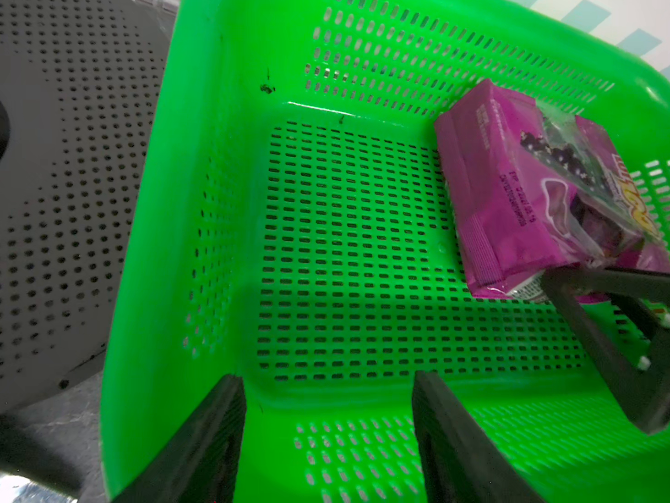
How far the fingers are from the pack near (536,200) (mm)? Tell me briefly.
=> The distance from the fingertips to the pack near (536,200) is 182 millimetres.
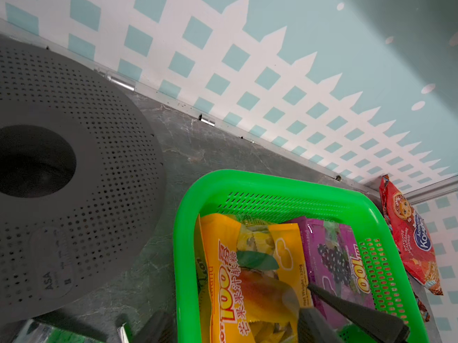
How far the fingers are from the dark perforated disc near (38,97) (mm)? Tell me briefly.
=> The distance from the fingertips to the dark perforated disc near (38,97) is 220 millimetres.
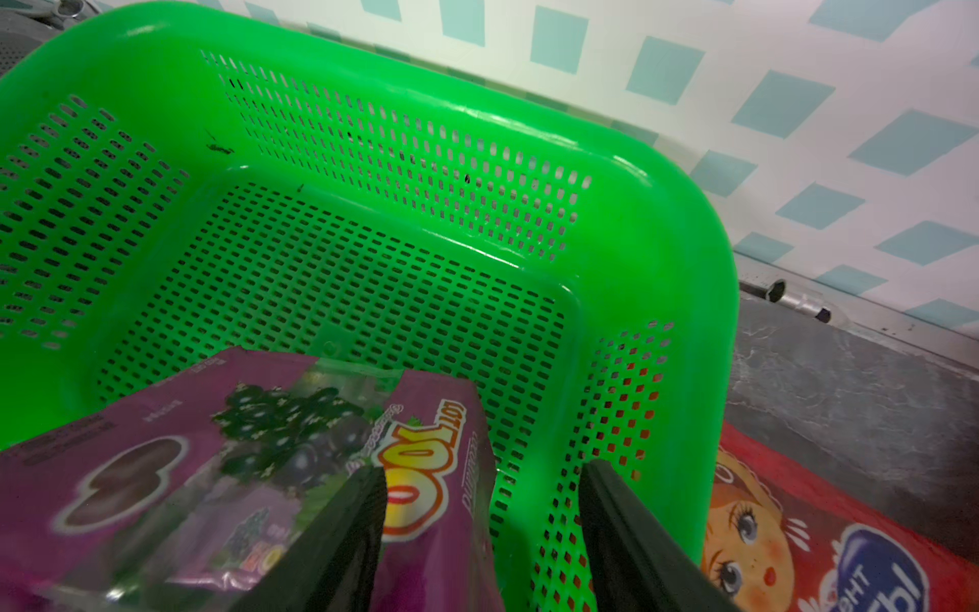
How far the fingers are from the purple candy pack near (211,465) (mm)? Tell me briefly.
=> The distance from the fingertips to the purple candy pack near (211,465) is 90 millimetres.
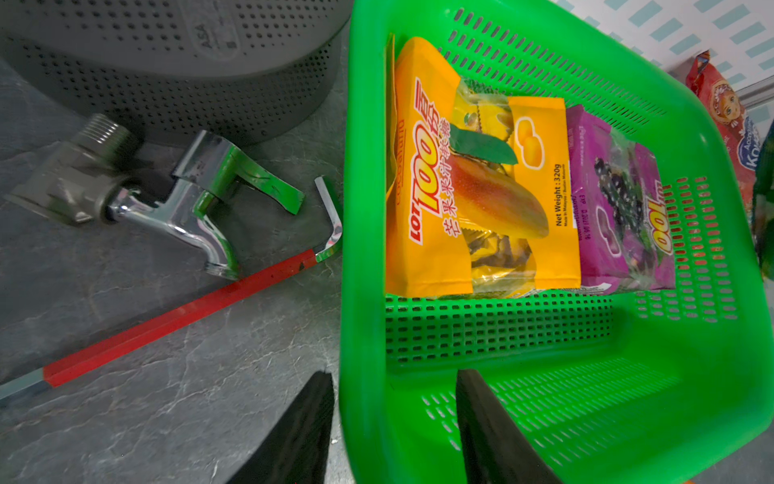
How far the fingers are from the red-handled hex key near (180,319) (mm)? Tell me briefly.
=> The distance from the fingertips to the red-handled hex key near (180,319) is 121 millimetres.
